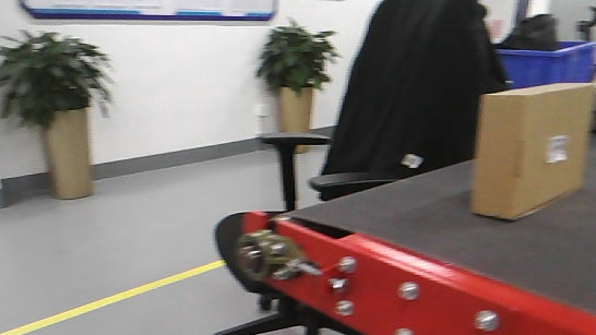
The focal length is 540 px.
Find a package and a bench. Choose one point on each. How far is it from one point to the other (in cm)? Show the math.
Package: pixel (533, 146), depth ≈ 72.2 cm
Bench: pixel (444, 213), depth ≈ 79.3 cm
Gap in the image plane ≈ 12.6 cm
Depth gap = 79.3 - 72.2 = 7.1 cm
Total distance = √(gap in the image plane² + depth gap²) = √(12.6² + 7.1²) = 14.5 cm
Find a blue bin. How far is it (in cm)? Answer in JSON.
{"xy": [548, 60], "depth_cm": 218.4}
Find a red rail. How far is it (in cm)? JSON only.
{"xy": [444, 318], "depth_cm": 56.6}
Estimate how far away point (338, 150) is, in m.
1.785
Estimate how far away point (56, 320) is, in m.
2.050
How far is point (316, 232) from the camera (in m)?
0.714
